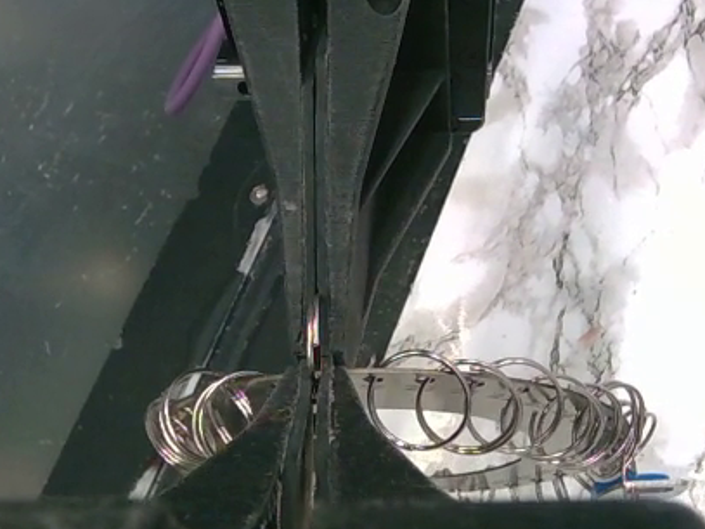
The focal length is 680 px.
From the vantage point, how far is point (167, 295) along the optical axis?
391 millimetres

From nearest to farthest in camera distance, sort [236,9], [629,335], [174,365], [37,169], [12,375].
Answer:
[236,9] → [629,335] → [174,365] → [12,375] → [37,169]

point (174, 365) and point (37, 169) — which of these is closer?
point (174, 365)

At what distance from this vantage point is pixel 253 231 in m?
0.394

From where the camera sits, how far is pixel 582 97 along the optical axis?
1.229 feet

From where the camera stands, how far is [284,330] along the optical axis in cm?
36.2

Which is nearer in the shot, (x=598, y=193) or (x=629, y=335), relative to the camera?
(x=629, y=335)

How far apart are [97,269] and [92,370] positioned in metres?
0.066

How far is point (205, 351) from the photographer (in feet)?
1.205

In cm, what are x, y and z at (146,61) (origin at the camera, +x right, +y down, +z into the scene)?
(-14.7, -14.5, 48.9)

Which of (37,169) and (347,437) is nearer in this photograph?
(347,437)

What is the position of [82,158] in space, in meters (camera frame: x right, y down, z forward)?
(-0.184, -0.072, 0.464)

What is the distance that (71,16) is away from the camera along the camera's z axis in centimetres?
53.9

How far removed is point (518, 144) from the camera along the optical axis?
373 mm

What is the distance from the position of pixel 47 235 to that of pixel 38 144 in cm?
8.1

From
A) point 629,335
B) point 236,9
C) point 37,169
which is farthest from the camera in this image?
point 37,169

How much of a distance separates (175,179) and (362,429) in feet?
1.158

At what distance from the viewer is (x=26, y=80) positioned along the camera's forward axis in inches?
20.48

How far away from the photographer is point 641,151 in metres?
0.350

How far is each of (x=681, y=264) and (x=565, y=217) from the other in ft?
0.193

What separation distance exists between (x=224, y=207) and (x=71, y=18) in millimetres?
251

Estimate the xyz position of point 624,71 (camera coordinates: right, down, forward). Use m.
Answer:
(0.148, -0.105, 0.374)

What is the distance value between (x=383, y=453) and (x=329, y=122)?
0.235 feet
